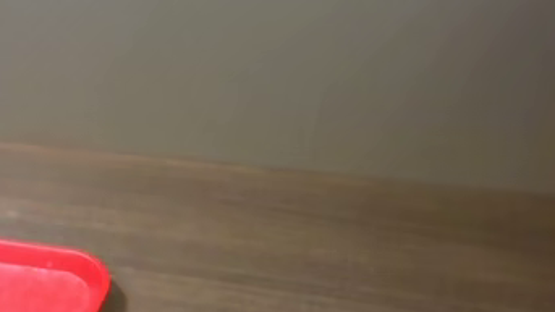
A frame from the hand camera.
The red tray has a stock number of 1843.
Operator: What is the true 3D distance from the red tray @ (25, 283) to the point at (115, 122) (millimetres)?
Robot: 265
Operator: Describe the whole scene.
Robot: A brown surface with a wood-grain look runs along the bottom of the view, with a plain grey wall or panel behind it. The rounded corner of a bright red tray shows at the lower left. The picture is somewhat blurry and the rest of the surface looks empty.
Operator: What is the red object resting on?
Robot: The red object is resting on a brown wooden-looking surface.
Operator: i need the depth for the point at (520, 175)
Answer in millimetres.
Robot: 616
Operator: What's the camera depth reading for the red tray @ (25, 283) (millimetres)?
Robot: 378
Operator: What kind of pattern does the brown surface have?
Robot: Streaky wood grain
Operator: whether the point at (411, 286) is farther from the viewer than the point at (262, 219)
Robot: no
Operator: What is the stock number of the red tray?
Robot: The stock number of the red tray is 1843.
